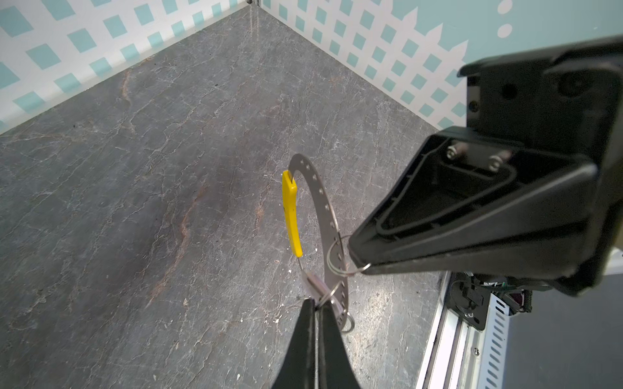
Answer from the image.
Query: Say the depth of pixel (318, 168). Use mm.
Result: 426 mm
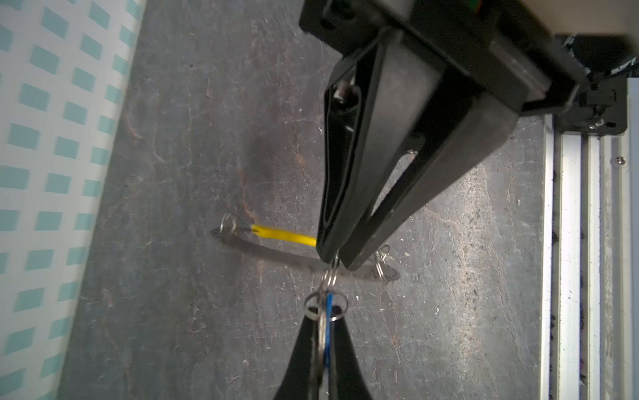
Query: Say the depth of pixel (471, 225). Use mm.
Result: 297 mm
